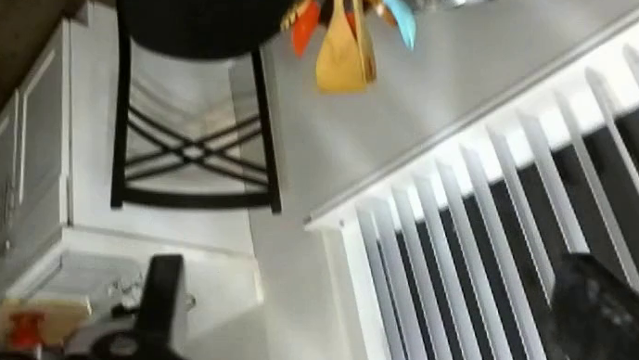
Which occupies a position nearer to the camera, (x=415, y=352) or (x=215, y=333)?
(x=415, y=352)

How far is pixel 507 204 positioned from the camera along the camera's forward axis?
1.586 meters

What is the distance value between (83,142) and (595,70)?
4.367ft

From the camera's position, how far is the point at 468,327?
1.557 meters

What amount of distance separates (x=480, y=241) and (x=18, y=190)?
1426mm

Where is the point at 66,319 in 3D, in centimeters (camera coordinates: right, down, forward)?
(-83.3, 45.9, 214.5)

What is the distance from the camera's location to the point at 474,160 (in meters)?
1.656

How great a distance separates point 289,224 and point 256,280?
0.717ft

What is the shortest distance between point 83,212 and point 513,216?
3.566 ft

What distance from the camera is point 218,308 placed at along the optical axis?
6.972ft

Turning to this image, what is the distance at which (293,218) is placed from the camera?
2035 millimetres

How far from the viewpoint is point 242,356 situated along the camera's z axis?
205.0cm

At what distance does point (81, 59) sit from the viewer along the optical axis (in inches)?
83.65

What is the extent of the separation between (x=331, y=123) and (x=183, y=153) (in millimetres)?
440

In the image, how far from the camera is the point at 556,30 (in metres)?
1.550

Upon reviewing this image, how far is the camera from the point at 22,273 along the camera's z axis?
6.157 feet

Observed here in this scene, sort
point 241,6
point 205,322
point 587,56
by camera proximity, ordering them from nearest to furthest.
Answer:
point 587,56, point 241,6, point 205,322

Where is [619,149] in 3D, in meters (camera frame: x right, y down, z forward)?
(0.589, -0.057, 1.430)

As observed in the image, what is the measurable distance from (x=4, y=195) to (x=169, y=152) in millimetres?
707

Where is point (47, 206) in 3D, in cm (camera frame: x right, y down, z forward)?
(-76.9, 7.4, 185.7)

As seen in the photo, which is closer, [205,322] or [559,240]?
[559,240]

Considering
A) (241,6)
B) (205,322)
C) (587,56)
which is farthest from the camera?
(205,322)

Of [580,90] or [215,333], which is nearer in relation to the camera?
[580,90]
